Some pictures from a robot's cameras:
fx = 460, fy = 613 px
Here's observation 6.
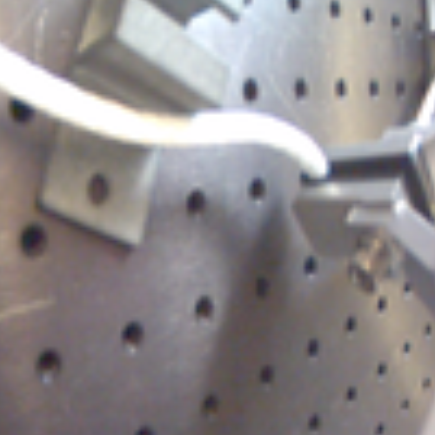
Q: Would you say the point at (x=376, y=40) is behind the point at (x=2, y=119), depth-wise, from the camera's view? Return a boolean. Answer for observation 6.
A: true
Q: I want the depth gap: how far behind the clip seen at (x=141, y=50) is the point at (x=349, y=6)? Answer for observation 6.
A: The point at (x=349, y=6) is farther by 0.083 metres.
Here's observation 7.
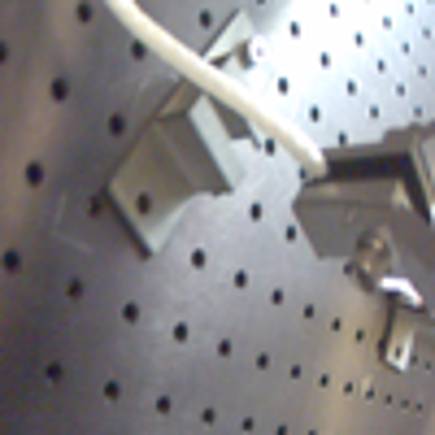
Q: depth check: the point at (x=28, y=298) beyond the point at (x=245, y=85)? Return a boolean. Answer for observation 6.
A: false
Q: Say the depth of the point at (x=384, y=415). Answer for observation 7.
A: That's 0.285 metres.
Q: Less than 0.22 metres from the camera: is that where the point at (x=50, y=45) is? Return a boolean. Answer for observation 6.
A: true
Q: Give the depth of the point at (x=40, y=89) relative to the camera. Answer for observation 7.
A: Around 0.152 metres.
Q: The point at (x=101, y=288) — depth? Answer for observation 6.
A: Looks like 0.115 metres.
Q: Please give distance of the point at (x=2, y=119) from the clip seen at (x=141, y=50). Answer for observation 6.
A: That's roughly 0.036 metres.
